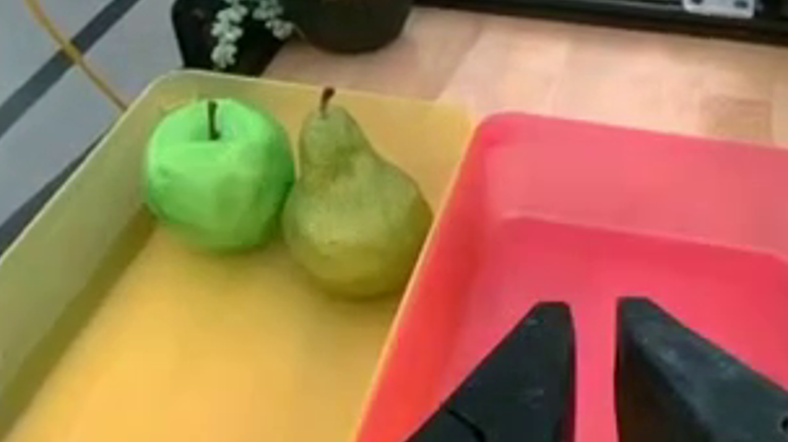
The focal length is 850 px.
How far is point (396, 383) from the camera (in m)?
0.339
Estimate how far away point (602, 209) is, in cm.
46.5
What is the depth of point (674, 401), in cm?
7.8
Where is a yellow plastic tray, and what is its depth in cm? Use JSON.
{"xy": [165, 352], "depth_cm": 40.8}
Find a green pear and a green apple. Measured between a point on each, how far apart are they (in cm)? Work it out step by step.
Green pear: at (352, 214), depth ≈ 40.1 cm
Green apple: at (219, 172), depth ≈ 41.4 cm
Gap in the image plane ≈ 7.1 cm
Depth gap = 41.4 - 40.1 = 1.3 cm
Distance = √(gap in the image plane² + depth gap²) = √(7.1² + 1.3²) = 7.2 cm
